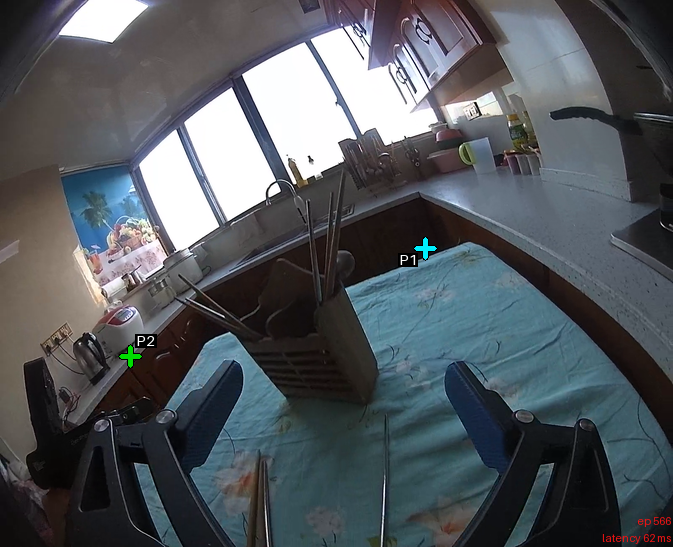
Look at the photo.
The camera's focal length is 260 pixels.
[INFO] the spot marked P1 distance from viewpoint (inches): 49.0
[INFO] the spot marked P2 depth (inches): 33.9
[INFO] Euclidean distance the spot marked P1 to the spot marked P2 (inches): 60.2
